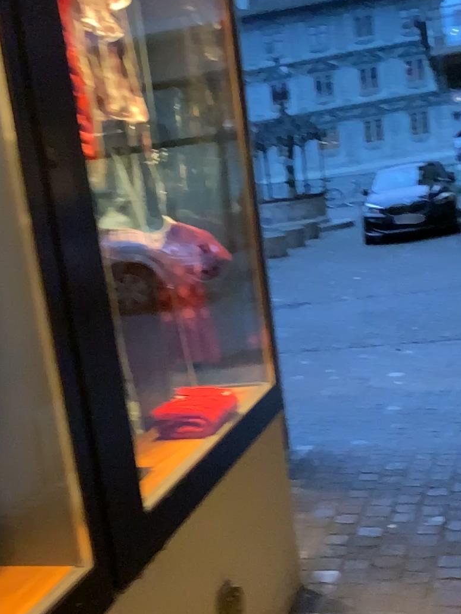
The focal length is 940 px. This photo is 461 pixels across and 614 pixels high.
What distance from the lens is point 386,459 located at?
428 centimetres

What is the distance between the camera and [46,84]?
1711 mm

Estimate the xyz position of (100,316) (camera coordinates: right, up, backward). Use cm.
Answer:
(-24, -2, -176)

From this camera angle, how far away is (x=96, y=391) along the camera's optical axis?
1.74m

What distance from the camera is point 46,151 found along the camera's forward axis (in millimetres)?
1698

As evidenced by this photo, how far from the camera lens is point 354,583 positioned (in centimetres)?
302

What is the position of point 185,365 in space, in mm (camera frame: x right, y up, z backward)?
(-140, -181, -2908)

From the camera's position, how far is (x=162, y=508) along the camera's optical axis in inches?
76.7

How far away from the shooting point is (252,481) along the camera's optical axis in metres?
2.50

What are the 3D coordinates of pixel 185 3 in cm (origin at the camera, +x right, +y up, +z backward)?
(-19, 124, -400)

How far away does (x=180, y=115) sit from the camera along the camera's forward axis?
406 centimetres

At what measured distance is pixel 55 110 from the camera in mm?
1716
